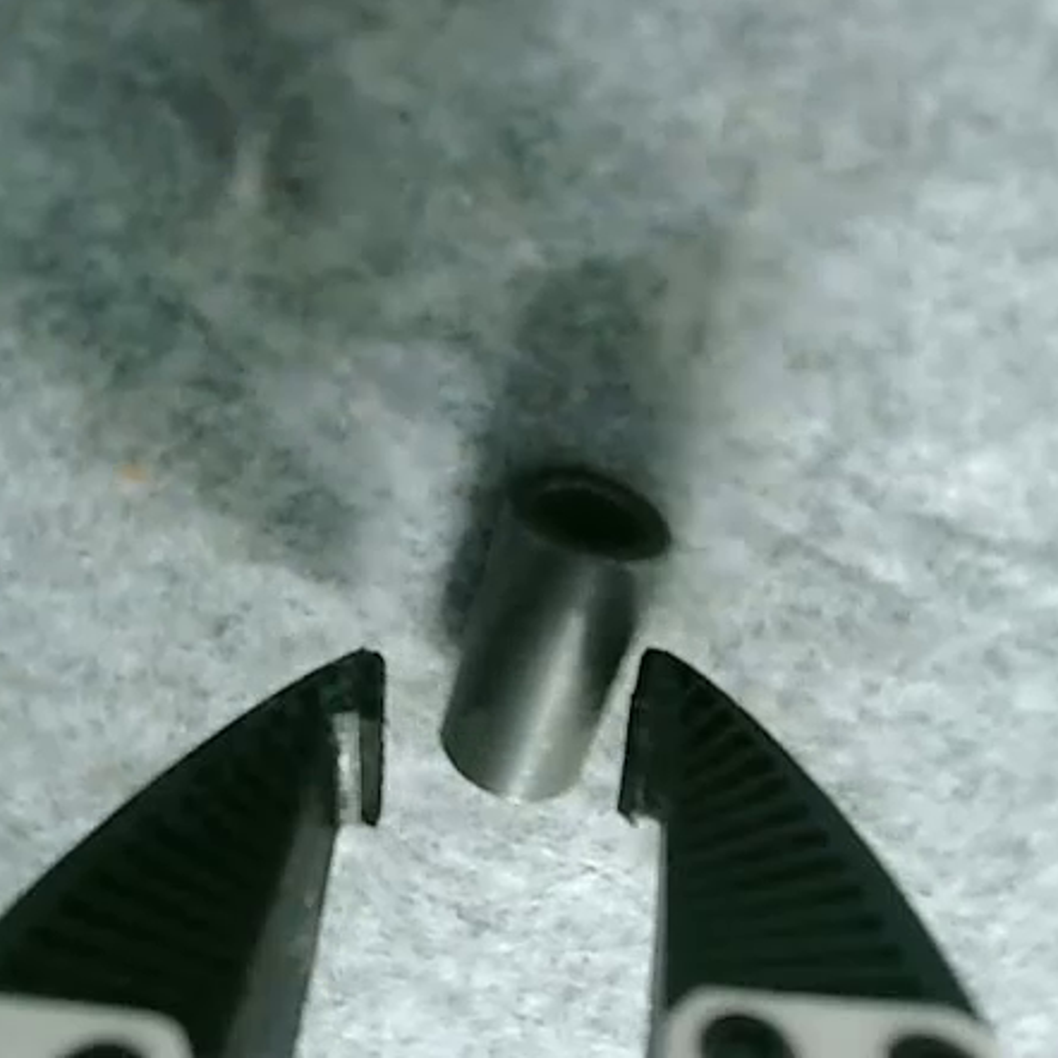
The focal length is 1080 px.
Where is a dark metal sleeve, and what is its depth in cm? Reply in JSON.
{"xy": [546, 630], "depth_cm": 10.5}
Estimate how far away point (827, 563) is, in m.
0.120
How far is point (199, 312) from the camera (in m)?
0.113
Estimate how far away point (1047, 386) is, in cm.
10.7
